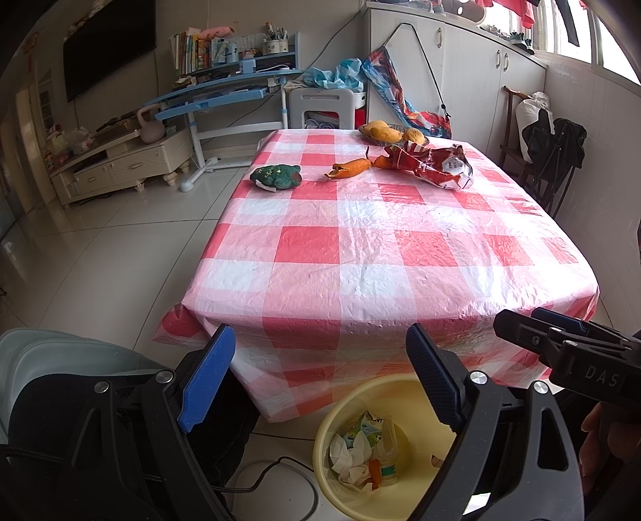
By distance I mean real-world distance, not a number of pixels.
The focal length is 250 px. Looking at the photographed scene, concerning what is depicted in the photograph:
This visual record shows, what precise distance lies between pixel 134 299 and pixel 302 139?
0.77 meters

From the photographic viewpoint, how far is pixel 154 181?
4.584 ft

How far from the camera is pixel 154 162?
117.2cm

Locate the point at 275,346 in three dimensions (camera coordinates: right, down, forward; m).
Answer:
(-0.037, 0.071, 0.196)

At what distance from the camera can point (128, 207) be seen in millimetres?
1172

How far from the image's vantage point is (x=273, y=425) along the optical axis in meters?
0.45

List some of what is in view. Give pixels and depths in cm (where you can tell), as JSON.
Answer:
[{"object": "yellow bin", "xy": [341, 421]}, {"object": "red-and-white checked cloth", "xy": [381, 249], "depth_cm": 22.1}, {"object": "grey seat", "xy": [48, 353]}, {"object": "cable", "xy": [263, 475]}, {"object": "green wrapper", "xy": [277, 176], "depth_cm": 28.5}, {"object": "crumpled red snack bag", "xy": [437, 164], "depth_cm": 31.5}]

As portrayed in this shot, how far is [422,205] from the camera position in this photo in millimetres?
280

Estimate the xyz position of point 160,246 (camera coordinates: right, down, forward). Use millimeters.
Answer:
(-674, -60, 896)

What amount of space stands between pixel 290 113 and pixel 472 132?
3.497 ft

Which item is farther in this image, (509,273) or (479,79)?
(479,79)

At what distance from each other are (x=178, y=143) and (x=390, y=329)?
159.1 cm

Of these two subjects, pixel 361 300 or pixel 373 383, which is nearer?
pixel 361 300

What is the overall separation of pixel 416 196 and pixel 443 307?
0.583ft

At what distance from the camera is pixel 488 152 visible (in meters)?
1.18

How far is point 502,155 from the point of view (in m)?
1.11

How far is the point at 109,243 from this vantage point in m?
0.93
